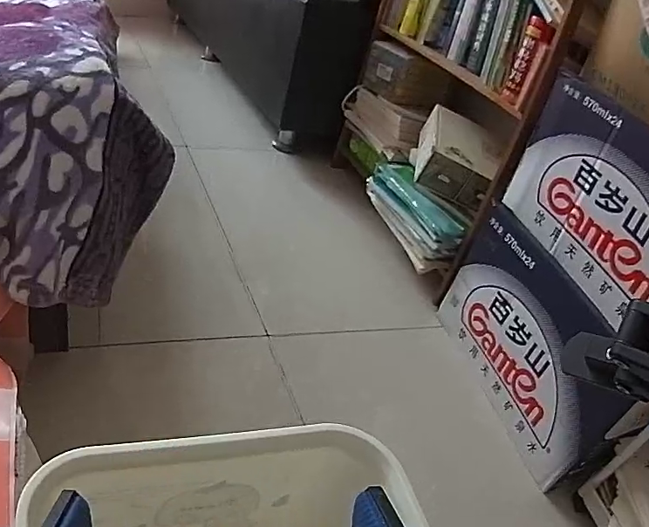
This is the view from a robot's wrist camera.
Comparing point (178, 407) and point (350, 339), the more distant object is point (350, 339).
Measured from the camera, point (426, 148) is 0.90 metres away.
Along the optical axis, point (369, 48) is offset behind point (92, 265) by 0.61 metres.
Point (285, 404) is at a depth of 0.67 metres.
